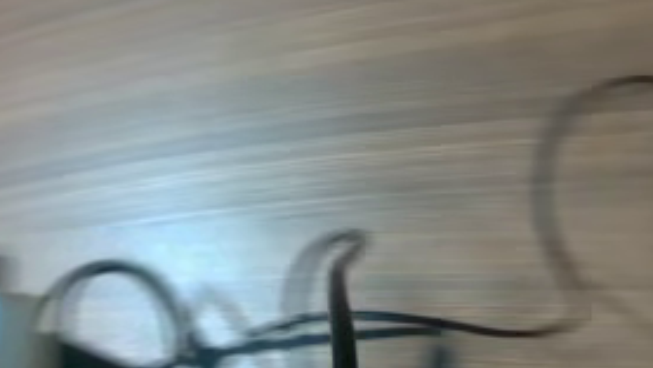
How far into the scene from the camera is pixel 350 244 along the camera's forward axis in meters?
0.472

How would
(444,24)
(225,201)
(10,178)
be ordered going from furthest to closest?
1. (10,178)
2. (225,201)
3. (444,24)

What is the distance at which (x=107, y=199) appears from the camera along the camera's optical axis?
56.5cm

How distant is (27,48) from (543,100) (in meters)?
0.433

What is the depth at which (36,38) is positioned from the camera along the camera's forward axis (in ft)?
2.120

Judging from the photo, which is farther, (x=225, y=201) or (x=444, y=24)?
(x=225, y=201)

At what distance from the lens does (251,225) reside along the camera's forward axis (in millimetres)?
506

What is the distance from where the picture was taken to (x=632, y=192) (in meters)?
0.409

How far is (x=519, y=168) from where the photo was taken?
1.443 ft

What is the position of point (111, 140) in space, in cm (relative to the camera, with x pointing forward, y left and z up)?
(57.9, 15.9, 3.3)

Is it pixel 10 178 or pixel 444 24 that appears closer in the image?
pixel 444 24

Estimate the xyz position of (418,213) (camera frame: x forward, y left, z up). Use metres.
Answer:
(0.458, -0.056, -0.018)

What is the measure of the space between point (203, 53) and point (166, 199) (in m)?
0.111

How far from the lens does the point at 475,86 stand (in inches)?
18.38

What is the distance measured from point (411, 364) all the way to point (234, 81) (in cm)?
23.6

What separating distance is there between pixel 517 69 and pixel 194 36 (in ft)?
0.805

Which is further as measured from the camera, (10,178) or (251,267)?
(10,178)

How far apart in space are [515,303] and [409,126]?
129 mm

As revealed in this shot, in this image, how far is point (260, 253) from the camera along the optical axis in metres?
0.498

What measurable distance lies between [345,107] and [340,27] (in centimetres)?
5.9

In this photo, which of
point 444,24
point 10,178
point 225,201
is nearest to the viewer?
point 444,24

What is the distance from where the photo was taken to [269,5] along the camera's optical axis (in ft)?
1.810

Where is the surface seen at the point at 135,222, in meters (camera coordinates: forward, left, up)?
(0.548, 0.135, -0.028)
